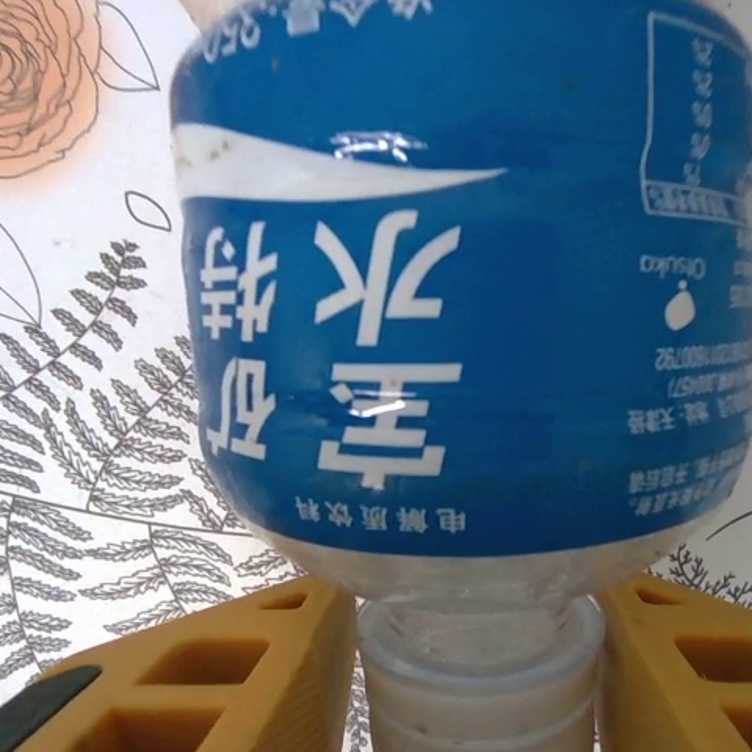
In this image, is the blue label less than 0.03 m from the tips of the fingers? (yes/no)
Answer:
no
